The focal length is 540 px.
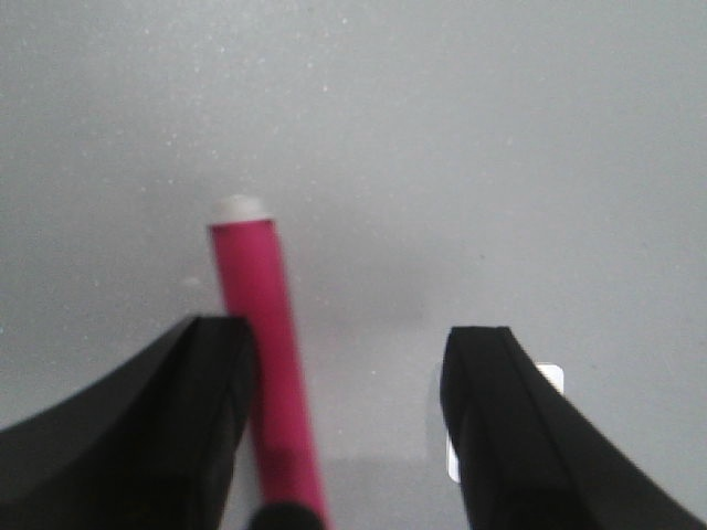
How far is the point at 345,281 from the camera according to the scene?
0.457 ft

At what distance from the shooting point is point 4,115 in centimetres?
12.9

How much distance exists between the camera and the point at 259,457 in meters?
0.136

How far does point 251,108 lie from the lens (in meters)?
0.135

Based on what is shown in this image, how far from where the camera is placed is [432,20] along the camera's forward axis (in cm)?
13.9

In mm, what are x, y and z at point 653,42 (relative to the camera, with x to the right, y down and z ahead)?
(80, -53, 146)

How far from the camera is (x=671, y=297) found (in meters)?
0.149

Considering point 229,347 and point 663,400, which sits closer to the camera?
point 229,347

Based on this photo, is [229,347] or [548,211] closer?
[229,347]

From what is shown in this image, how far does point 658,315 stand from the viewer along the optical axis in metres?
0.149

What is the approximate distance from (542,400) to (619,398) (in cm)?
7.5

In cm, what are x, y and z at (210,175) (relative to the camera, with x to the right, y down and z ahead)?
(-3.6, -1.6, 13.5)

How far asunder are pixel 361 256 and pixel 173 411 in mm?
66

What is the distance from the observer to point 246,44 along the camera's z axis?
135mm

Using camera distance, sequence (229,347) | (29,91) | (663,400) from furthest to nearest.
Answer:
(663,400) → (29,91) → (229,347)

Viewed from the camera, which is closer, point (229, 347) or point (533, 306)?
point (229, 347)

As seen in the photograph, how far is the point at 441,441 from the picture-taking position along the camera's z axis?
14.4 centimetres

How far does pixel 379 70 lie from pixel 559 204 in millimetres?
59

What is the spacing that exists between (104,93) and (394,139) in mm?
72

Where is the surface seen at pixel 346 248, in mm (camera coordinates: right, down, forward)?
(-2, 2, 139)

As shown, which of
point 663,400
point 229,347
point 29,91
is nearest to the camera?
point 229,347

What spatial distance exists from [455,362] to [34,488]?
7.1 centimetres

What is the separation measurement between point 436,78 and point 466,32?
14 mm
